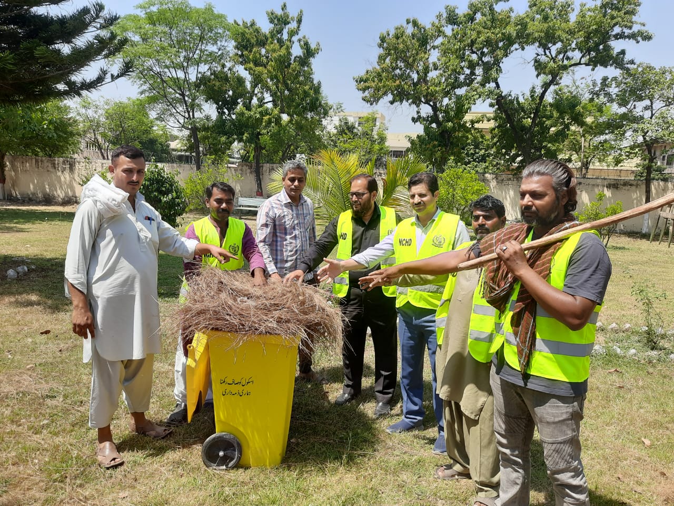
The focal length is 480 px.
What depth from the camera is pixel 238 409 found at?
9.82 feet

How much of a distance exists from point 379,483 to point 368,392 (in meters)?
1.40

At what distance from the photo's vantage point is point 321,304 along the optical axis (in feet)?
9.79

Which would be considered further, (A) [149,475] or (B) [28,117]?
(B) [28,117]

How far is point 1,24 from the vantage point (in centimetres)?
731

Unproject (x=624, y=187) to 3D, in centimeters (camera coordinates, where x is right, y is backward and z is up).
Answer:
(1139, -1889, 259)

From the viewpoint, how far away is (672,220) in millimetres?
15625

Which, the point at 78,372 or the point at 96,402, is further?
the point at 78,372

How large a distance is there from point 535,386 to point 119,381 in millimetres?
2608

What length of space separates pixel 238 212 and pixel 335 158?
13.2 meters

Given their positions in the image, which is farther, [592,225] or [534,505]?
[534,505]

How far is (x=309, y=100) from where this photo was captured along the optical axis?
22141 mm

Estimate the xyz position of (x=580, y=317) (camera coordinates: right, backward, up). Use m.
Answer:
(0.93, -1.82, -0.25)

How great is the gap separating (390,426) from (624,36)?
18887 millimetres

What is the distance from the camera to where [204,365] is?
3281 mm

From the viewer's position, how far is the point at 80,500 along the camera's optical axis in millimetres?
2701

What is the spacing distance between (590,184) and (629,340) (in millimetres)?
15435

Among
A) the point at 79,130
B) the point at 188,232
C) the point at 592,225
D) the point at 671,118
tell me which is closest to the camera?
the point at 592,225

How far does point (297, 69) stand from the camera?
71.7 ft

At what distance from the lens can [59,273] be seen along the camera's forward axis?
28.0 feet

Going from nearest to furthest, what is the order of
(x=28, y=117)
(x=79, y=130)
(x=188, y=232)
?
(x=188, y=232)
(x=28, y=117)
(x=79, y=130)

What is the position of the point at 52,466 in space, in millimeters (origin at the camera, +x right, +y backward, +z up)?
(-1774, -2980, -1333)

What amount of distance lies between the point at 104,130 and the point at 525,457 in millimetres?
37393
